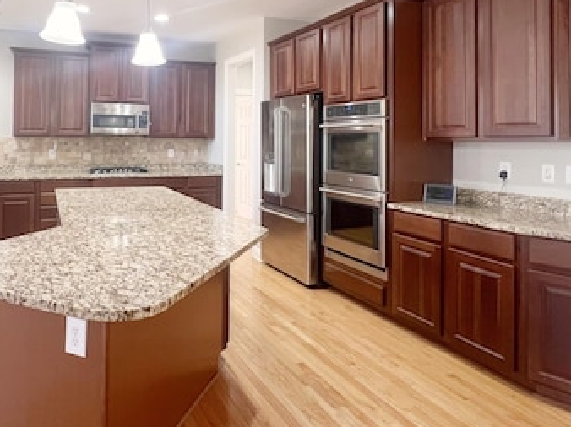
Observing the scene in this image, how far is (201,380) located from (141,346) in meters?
0.79

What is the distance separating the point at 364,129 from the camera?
3395mm

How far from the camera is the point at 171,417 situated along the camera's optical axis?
79.9 inches

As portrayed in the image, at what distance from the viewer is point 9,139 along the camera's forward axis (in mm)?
4675

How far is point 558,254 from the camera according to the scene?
8.24 feet

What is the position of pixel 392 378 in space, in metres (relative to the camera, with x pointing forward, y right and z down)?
(2.73, 0.54, 0.87)

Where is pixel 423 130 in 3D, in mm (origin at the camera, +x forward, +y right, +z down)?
(3357, 968, -639)

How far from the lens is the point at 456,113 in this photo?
10.2 feet

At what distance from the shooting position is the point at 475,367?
2.98m

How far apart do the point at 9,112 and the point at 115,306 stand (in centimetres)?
473

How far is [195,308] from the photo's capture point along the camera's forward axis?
7.20 feet

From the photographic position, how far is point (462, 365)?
9.79 feet

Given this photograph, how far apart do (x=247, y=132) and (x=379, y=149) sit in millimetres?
3504

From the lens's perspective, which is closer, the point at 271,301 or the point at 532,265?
the point at 532,265

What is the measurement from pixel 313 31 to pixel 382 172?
1500 mm

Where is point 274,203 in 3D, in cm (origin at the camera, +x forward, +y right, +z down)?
(439, -15, -13)

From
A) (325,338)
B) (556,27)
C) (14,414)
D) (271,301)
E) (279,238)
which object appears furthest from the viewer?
(279,238)

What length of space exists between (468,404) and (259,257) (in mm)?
2625

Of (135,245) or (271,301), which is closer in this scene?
(135,245)

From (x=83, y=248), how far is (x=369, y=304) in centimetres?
250

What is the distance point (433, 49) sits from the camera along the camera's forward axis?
10.5 ft

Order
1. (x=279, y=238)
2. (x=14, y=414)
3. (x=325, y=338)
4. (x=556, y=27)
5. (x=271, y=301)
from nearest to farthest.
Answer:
1. (x=14, y=414)
2. (x=556, y=27)
3. (x=325, y=338)
4. (x=271, y=301)
5. (x=279, y=238)
